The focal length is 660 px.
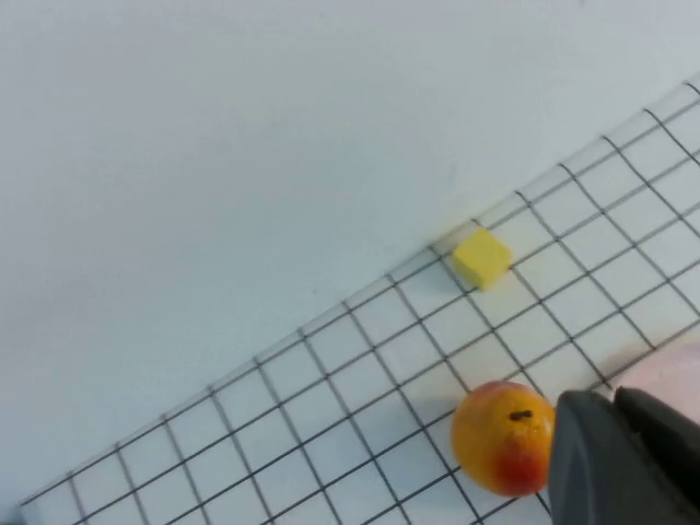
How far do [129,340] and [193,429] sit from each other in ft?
0.532

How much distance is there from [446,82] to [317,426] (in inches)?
12.69

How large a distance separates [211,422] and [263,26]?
408 mm

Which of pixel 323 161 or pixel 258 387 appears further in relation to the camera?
pixel 258 387

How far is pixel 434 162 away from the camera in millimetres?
515

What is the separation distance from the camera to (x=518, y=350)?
583 millimetres

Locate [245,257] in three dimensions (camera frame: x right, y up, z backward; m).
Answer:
(-0.078, 0.008, -0.481)

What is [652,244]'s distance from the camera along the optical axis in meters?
0.598

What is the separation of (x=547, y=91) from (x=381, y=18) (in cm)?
21.2

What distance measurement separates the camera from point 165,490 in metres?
0.602

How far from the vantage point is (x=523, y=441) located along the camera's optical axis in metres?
0.472

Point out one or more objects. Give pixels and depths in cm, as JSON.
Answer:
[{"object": "yellow block", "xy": [480, 258], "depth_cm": 59.5}, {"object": "pear", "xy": [501, 434], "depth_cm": 48.0}, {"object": "pink plate", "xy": [672, 376], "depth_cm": 54.2}]

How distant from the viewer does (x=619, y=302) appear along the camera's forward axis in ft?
1.910

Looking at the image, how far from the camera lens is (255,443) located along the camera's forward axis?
60.4cm

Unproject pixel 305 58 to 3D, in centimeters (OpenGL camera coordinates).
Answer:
(-2.5, 11.1, -35.1)

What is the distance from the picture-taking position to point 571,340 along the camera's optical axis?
577mm

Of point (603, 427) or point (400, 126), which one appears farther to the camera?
point (400, 126)

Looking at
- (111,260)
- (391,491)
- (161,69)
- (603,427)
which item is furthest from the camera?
(391,491)
